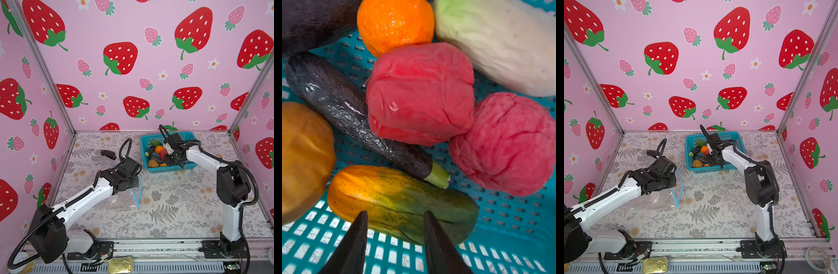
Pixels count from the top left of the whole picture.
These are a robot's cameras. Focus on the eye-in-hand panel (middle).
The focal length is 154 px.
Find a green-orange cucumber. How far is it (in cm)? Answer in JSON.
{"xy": [402, 201], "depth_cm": 11.8}
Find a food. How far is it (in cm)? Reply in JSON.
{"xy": [420, 95], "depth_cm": 9.0}
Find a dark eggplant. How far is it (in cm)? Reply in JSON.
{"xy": [350, 111], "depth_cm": 12.1}
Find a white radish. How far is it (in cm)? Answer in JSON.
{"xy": [512, 45], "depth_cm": 10.2}
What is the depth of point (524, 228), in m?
0.162
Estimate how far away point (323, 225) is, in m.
0.155
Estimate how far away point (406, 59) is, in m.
0.091
